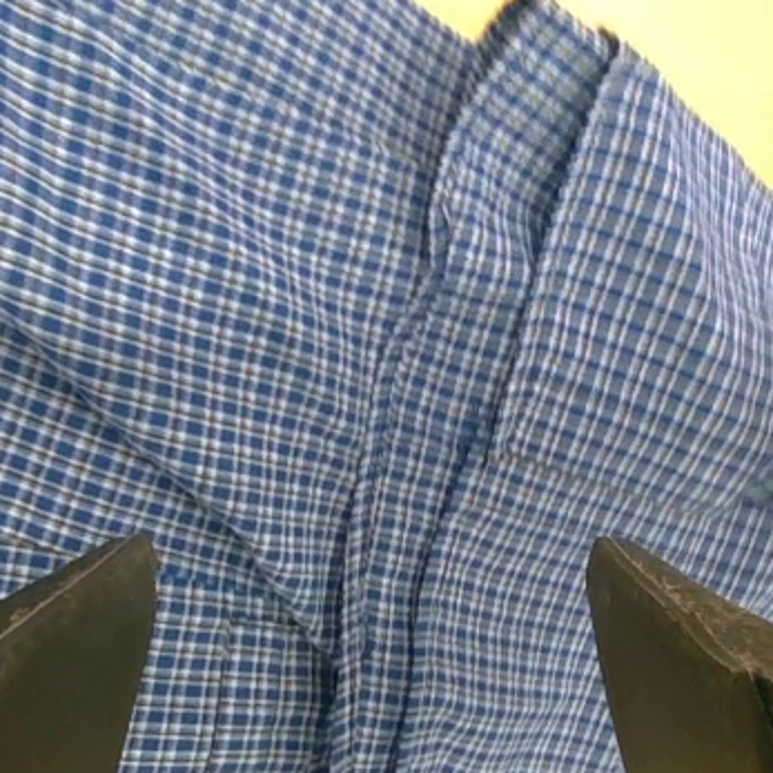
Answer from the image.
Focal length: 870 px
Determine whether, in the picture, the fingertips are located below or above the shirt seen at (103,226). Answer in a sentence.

In the picture, the fingertips are below the shirt seen at (103,226).

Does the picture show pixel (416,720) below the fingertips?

Yes.

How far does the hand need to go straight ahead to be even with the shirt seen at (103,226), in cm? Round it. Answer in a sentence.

For the fingertips to be even with the shirt seen at (103,226), the arm must advance 9 centimeters.

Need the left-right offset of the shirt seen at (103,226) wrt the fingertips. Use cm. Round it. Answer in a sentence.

For the fingers to line up with the shirt seen at (103,226), the hand should shift 7 centimeters left.

